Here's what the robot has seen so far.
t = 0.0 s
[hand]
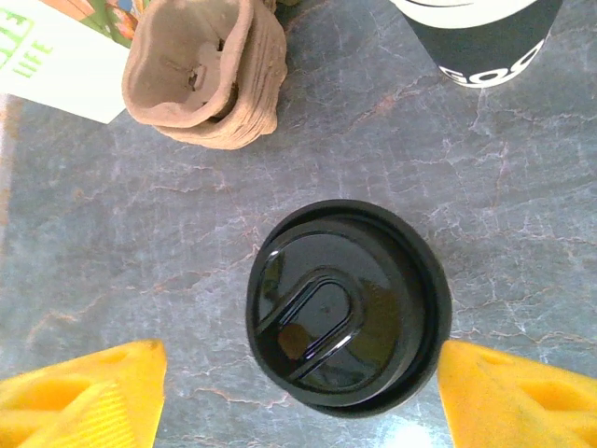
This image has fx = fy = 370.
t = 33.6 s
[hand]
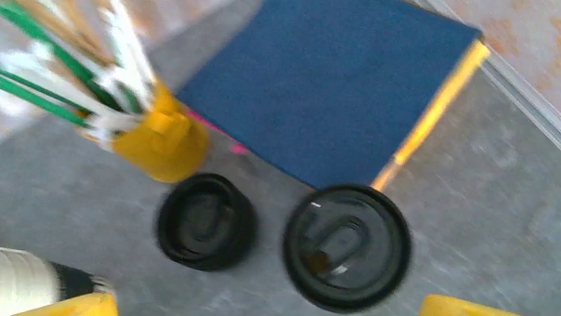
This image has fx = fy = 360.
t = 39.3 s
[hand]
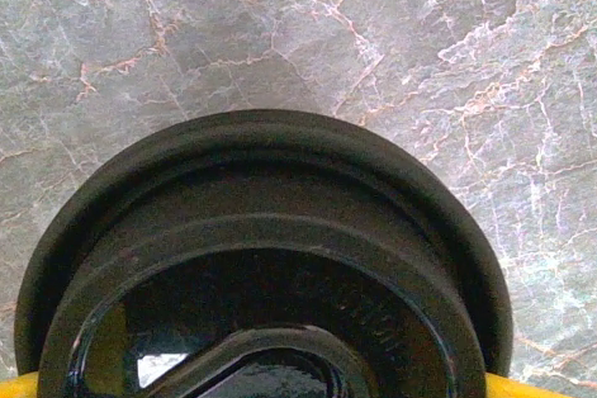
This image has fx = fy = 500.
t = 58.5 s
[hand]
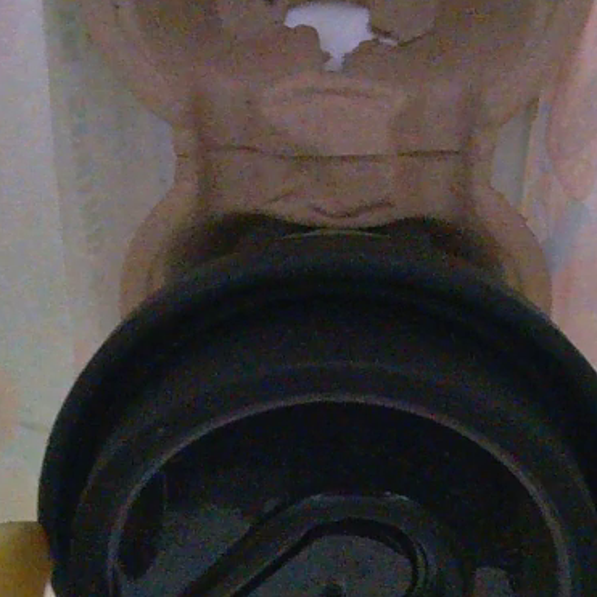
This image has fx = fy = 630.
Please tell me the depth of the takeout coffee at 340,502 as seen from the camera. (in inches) 3.3 in
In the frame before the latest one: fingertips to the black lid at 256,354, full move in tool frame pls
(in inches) Left by 0.0 in, up by 0.6 in, back by 0.2 in
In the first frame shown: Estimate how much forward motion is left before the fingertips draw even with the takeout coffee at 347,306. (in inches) 1.6 in
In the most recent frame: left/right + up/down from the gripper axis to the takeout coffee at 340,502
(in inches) Right by 0.1 in, up by 0.5 in
